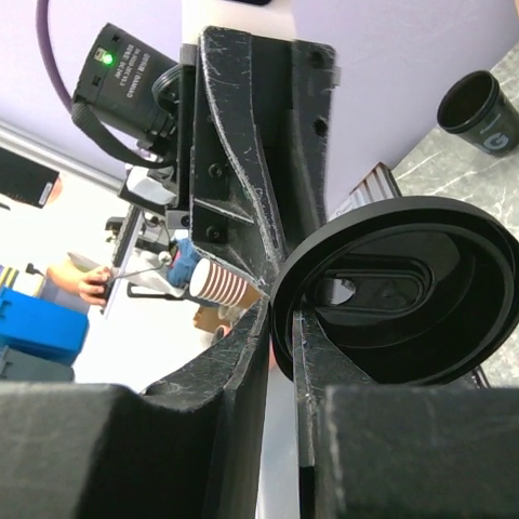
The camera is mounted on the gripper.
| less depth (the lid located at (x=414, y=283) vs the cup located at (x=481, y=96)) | The lid. |
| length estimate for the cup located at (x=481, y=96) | 12 centimetres. |
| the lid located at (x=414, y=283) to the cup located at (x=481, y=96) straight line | 55 centimetres. |
